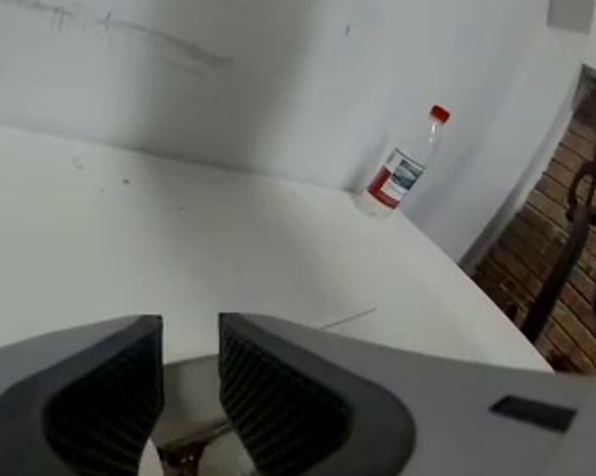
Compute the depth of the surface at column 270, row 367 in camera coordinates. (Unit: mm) The depth is 88 mm.
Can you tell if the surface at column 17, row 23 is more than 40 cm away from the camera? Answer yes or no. No.
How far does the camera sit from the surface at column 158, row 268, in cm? Somewhere near 24.2 cm.
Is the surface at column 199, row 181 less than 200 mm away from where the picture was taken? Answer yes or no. No.
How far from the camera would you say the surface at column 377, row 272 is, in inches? That's 18.4 in.
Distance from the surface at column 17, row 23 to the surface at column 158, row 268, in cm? That's roughly 27.8 cm.
